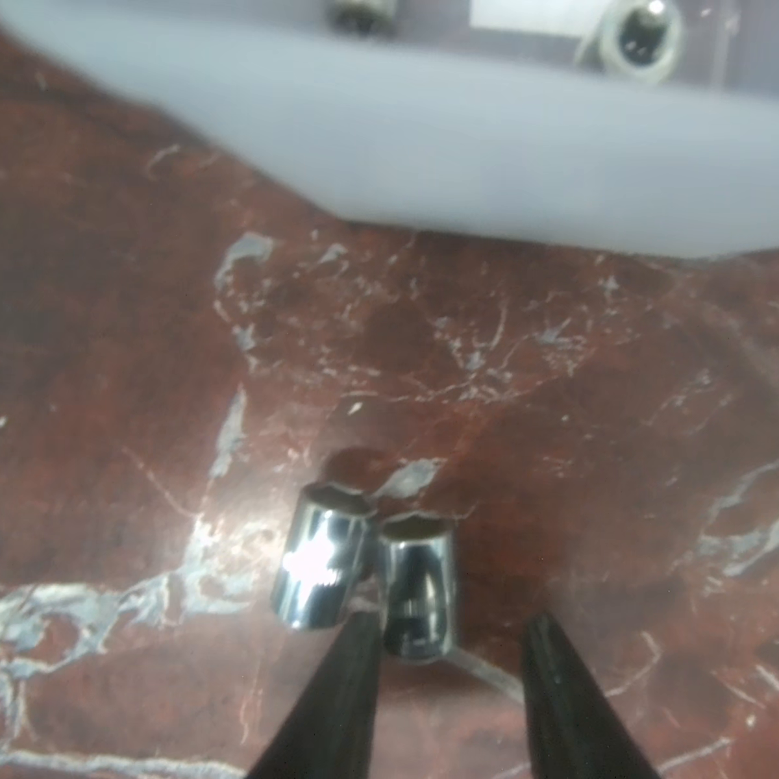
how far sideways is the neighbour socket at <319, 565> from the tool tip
Left by 2.8 cm.
